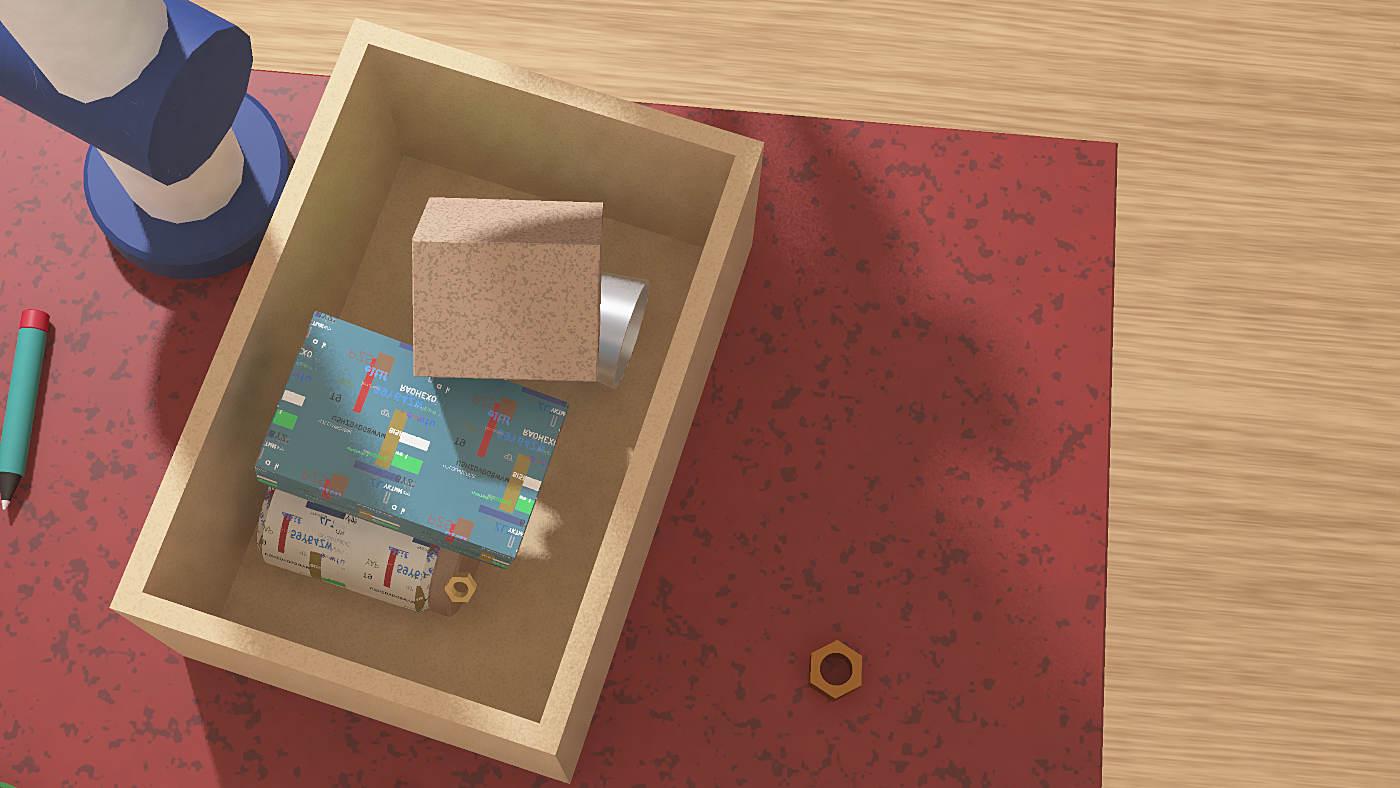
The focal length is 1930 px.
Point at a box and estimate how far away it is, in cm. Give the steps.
Position in the image: (507, 289)
Opposite edges: (413, 286), (600, 291)
Size in the image = √((600 - 413)² + (291 - 286)²) = 187 px
Actual size ≈ 10.3 cm
Depth = focal length · actual size / size in the image = 1930 · 10.3 / 187 = 106.3 cm
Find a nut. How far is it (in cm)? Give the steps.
Position in the image: (848, 658)
Opposite edges: (811, 655), (859, 687)
Size in the image = √((859 - 811)² + (687 - 655)²) = 58 px
Actual size ≈ 3.6 cm
Depth = focal length · actual size / size in the image = 1930 · 3.6 / 58 = 119.8 cm
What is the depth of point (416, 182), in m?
1.322
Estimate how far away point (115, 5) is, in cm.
101.8
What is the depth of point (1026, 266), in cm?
131.5
